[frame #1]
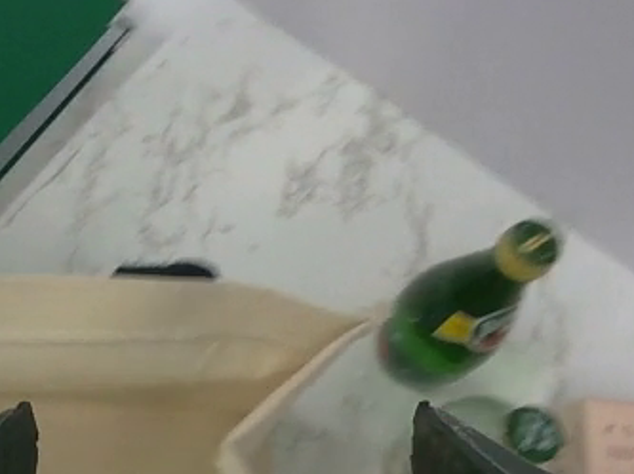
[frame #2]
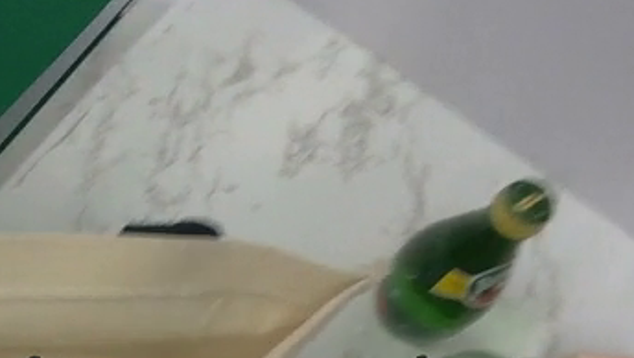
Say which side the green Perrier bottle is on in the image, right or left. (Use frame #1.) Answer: right
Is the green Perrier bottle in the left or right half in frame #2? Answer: right
